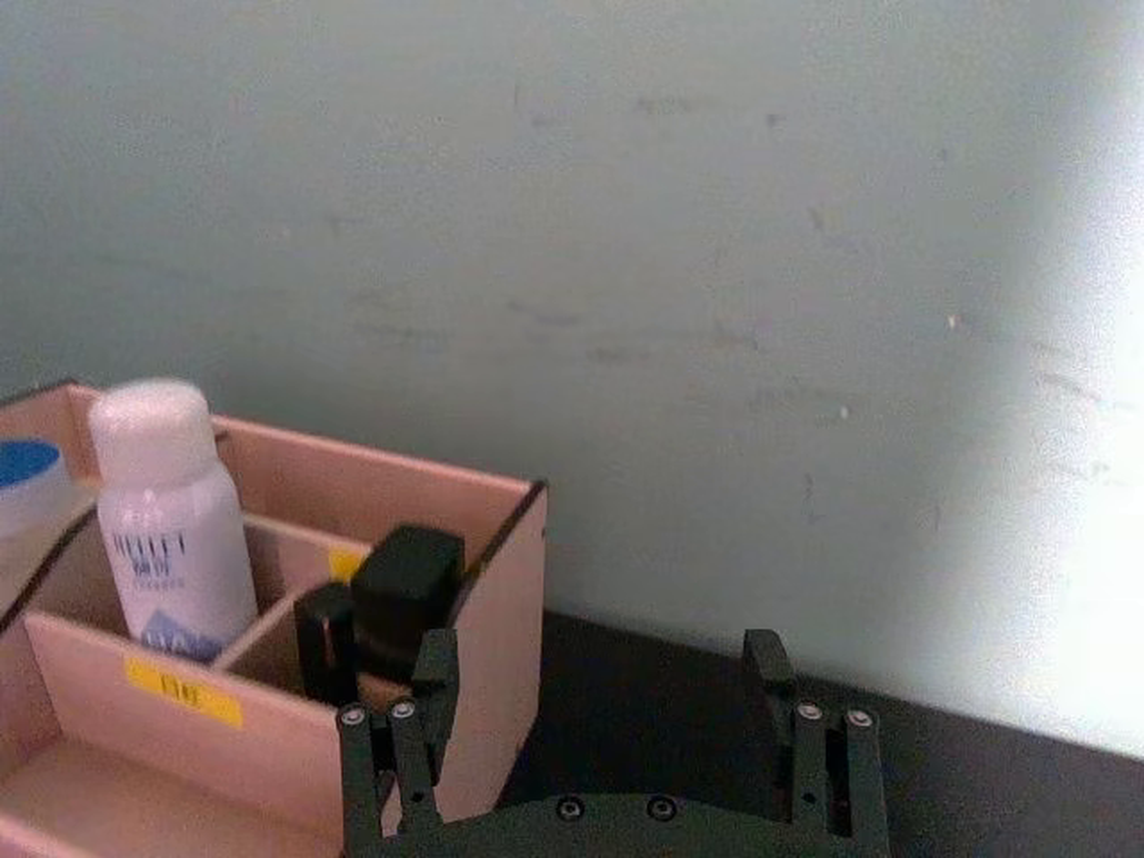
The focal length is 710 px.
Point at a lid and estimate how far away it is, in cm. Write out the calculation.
Position in the image: (152, 433)
Endpoints: (141, 382), (162, 484)
Span in pixels = sqrt((162 - 141)^2 + (484 - 382)^2) = 104 px
True span: about 3.5 cm
Distance from the camera = focal length * true span / span in pixels = 710 * 3.5 / 104 = 23.9 cm
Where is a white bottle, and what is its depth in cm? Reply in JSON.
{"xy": [168, 499], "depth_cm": 23.3}
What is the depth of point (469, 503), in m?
0.313
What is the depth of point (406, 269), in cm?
38.8
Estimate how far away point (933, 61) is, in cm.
28.0
